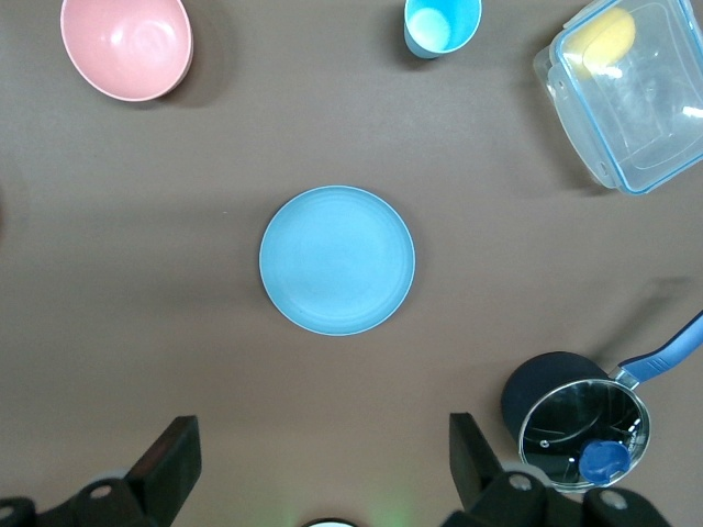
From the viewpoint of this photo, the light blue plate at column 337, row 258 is 57.1 cm away.
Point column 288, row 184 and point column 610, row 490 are 50.0 cm apart.
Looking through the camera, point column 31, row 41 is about 50.3 cm away.
